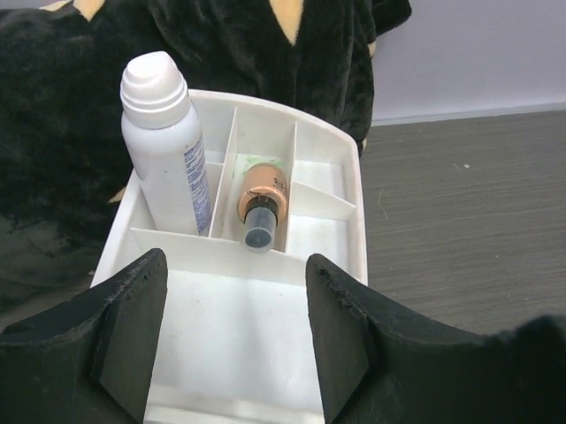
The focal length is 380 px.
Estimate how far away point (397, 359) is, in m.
0.06
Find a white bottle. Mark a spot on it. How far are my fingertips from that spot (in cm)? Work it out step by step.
Where the fingertips would meet: at (233, 260), depth ≈ 14.9 cm
White bottle: at (163, 134), depth ≈ 19.6 cm
Ahead = object depth - fingertip depth = 19.6 - 14.9 = 4.7 cm
Right of the fingertips ≈ -3.7 cm
Down from the fingertips ≈ -5.9 cm
Straight-line distance = sqrt(ahead^2 + right^2 + down^2) = sqrt(4.7^2 + (-3.7)^2 + (-5.9)^2) = 8.4 cm
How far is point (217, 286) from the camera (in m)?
0.28
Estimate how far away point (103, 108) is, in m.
0.34
